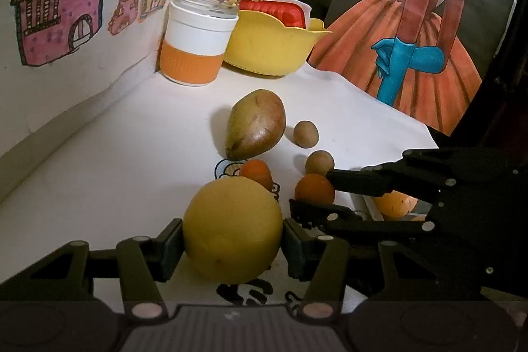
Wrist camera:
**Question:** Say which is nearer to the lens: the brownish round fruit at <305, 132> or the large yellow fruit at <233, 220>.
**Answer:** large yellow fruit

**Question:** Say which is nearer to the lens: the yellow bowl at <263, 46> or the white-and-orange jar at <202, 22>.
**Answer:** white-and-orange jar

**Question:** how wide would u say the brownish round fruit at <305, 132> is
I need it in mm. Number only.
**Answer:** 27

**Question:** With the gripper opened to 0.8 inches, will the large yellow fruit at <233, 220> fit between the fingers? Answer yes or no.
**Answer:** no

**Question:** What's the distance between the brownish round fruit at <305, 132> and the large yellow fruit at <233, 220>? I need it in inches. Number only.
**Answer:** 7.6

